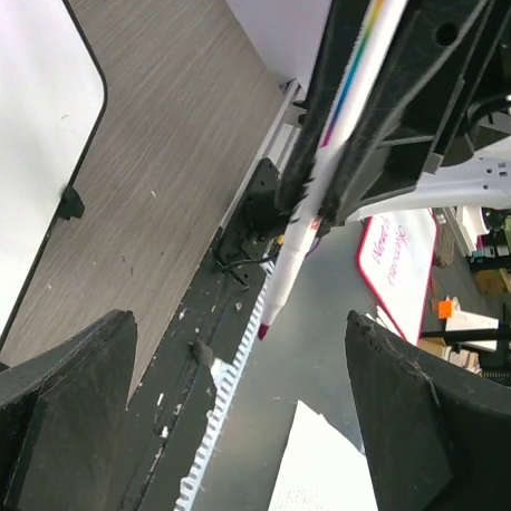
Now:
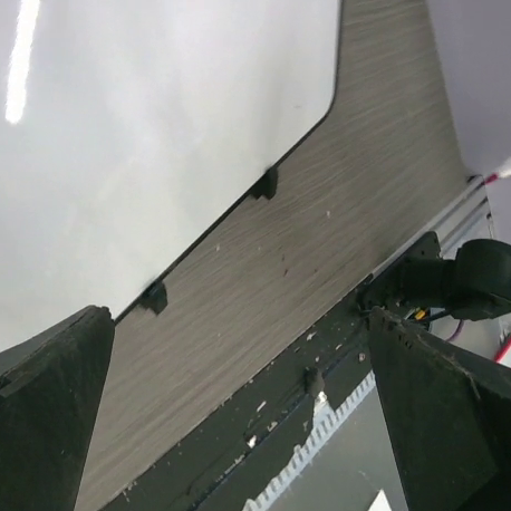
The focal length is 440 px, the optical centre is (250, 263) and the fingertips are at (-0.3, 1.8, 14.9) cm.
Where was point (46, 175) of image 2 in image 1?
out of view
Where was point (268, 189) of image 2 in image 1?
[73, 209]
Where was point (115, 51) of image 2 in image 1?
out of view
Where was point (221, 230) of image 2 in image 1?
[44, 267]
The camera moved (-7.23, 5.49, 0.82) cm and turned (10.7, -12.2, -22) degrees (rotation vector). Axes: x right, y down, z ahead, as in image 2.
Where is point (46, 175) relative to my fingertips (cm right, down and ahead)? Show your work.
In image 1: out of view, so can't triangulate
Estimated depth ≈ 21.5 cm
Right of the camera = (x - centre x) · depth / focal length = (46 - 250) · 21.5 / 440 = -10.0 cm
Down from the camera = (y - centre y) · depth / focal length = (175 - 263) · 21.5 / 440 = -4.3 cm
Offset = (right, down, depth) - fingertips = (-10.0, -4.3, 21.5) - (-0.3, 1.8, 14.9) = (-9.7, -6.1, 6.6) cm
Is that point where the fingertips would close? no
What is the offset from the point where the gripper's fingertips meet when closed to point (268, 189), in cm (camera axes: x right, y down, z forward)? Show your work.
In image 1: (73, 209)
Lens distortion: small
Corrected for the turn = (73, 209) rotated by (-10.7, 12.2, 22) degrees = (190, 250)
Disparity in x = 190 - 268 = -78 px
Pixels from centre = 190 - 250 = -60 px
Depth = (focal length · move right - pixels from centre · move ahead) / disparity = (440 · (-7.23) - (-60) · 0.82) / (-78) = (-3181.2 - (-49.2)) / (-78) = -3132 / (-78) = 40.2 cm
Right of the camera = (x - centre x) · depth / focal length = (268 - 250) · 40.2 / 440 = 1.6 cm
Down from the camera = (y - centre y) · depth / focal length = (189 - 263) · 40.2 / 440 = -6.8 cm
Offset = (right, down, depth) - fingertips = (1.6, -6.8, 40.2) - (-0.3, 1.8, 14.9) = (1.9, -8.6, 25.3) cm
Is that point where the fingertips would close? no
